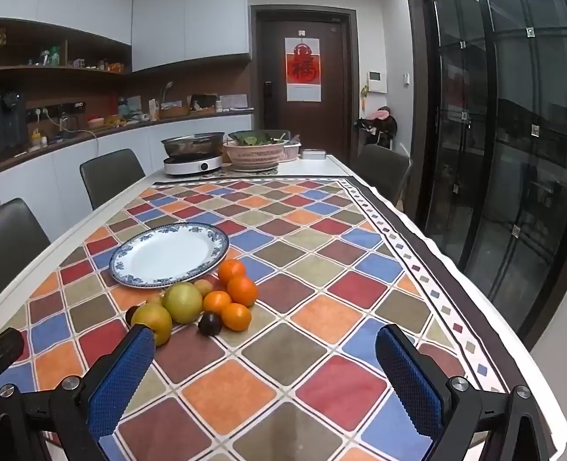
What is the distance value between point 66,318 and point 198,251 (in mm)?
256

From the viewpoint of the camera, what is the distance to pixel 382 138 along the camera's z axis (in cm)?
213.0

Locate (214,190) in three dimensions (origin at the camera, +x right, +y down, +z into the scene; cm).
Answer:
(-21.1, -12.4, 80.0)

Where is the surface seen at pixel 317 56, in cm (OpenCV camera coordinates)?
(36.2, -170.8, 222.4)

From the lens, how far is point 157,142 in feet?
6.574

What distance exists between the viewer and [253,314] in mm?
319

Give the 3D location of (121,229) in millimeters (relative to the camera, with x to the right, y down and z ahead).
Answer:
(-382, -7, 555)

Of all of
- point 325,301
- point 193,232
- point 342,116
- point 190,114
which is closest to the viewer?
point 325,301

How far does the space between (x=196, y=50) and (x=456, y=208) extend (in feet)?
7.494

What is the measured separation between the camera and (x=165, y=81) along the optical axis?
2035 millimetres

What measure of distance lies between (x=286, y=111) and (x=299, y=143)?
144.3cm

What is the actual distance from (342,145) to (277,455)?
2732 millimetres

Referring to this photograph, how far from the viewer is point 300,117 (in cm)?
248.0

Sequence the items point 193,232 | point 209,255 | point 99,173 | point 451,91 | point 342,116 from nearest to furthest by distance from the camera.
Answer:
1. point 209,255
2. point 193,232
3. point 99,173
4. point 451,91
5. point 342,116

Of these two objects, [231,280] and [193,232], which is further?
[193,232]

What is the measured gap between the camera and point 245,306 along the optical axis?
0.298 metres

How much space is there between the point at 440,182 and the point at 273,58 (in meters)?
1.867

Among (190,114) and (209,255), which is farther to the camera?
(190,114)

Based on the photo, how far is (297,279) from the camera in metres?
0.387

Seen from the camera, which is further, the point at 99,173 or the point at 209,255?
the point at 99,173

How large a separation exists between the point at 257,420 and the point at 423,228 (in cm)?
221.7

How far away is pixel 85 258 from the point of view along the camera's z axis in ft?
1.420

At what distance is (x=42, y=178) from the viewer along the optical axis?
848 mm
